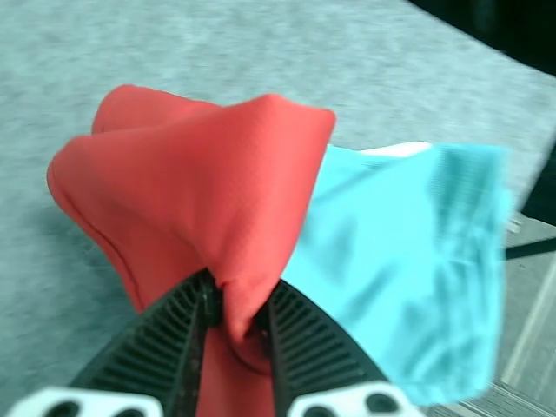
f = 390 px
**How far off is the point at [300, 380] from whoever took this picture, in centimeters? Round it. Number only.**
8

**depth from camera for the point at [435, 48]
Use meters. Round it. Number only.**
0.33

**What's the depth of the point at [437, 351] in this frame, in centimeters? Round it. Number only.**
28

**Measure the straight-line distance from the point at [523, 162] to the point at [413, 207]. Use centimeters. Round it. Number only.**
11

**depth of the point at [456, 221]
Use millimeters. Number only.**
301

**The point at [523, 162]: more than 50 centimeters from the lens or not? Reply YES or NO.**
NO.

